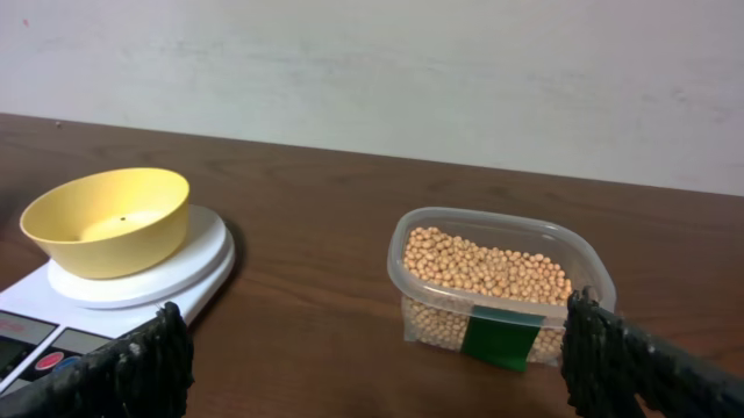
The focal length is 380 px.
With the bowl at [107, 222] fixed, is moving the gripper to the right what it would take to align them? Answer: Nope.
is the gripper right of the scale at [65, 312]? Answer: Yep.
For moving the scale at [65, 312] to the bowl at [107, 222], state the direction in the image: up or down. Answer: Up.
